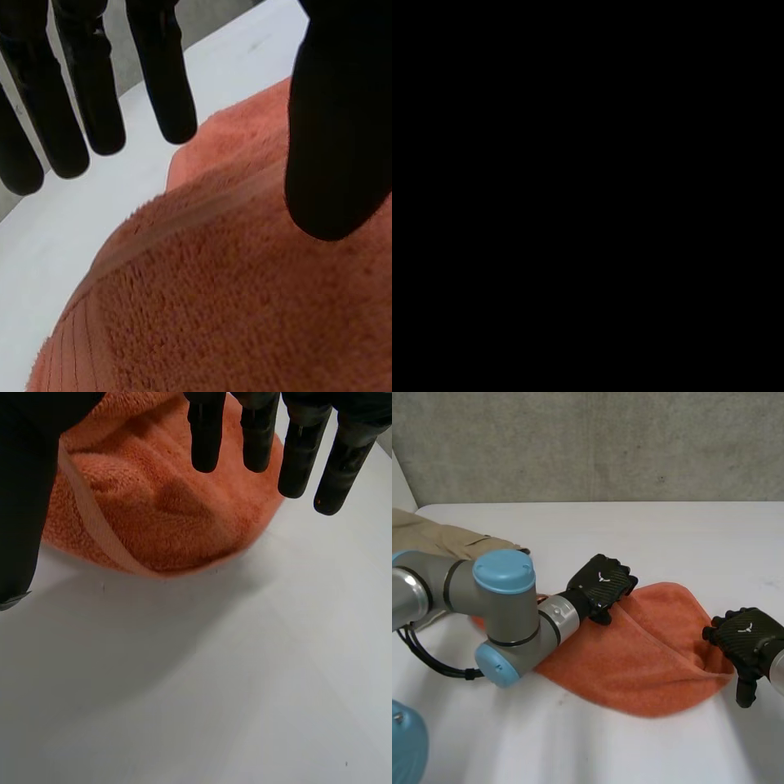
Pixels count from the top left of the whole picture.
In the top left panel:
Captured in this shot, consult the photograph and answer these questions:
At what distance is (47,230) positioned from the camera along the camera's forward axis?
0.398 meters

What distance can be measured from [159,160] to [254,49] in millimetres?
189

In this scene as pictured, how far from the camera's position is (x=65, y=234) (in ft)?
1.145

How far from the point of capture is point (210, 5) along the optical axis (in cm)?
127.3

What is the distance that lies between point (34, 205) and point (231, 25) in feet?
1.361

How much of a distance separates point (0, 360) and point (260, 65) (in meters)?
0.331

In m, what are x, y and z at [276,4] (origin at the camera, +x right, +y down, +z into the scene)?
(0.107, -0.259, 0.586)

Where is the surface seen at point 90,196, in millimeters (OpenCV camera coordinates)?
(-104, 1, 399)

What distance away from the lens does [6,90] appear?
65.1 centimetres

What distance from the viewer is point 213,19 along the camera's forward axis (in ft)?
4.171

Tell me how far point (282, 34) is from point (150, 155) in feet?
0.645

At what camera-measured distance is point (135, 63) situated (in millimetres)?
928

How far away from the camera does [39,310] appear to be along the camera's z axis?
25.9 centimetres

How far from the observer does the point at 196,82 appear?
0.507 meters
